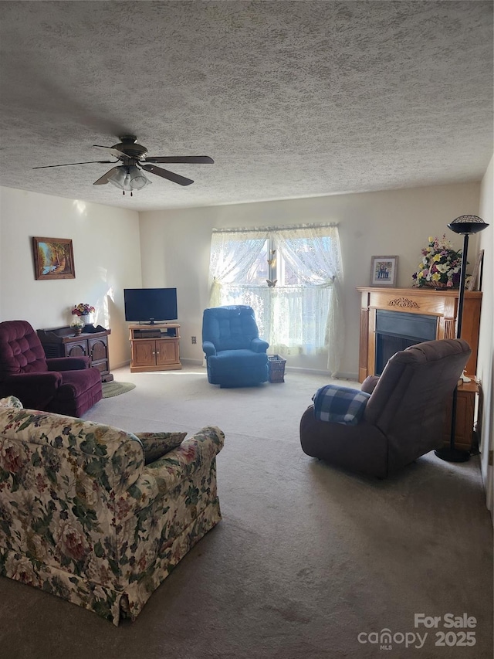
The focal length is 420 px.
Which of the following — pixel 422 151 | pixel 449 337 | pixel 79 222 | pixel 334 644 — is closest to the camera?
pixel 334 644

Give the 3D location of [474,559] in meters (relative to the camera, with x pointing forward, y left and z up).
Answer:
(2.21, -1.19, -1.20)

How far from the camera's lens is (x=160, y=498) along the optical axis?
6.53 ft

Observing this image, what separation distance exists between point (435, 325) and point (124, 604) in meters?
3.90

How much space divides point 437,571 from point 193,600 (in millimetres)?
1223

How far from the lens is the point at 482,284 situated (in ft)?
13.1

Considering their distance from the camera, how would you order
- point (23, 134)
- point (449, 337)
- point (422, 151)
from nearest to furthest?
point (23, 134)
point (422, 151)
point (449, 337)

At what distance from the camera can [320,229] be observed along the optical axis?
5.86m

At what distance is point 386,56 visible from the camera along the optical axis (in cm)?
192

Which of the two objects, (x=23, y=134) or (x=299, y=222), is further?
(x=299, y=222)

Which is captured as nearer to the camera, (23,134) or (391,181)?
(23,134)

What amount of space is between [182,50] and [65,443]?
69.2 inches

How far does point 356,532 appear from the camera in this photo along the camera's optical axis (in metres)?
2.46

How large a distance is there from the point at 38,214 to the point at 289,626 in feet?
16.8

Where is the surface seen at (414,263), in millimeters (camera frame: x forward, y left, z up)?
(5352, -2121, 839)

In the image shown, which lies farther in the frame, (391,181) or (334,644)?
(391,181)

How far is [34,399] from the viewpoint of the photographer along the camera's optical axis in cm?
408

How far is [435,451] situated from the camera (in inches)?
136

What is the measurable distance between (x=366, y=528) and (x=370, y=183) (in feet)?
12.6

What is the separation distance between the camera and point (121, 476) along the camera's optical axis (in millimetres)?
1741

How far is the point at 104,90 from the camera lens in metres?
2.25

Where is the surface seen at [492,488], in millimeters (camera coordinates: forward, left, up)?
(2568, -1486, -964)

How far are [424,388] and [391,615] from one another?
1.44m
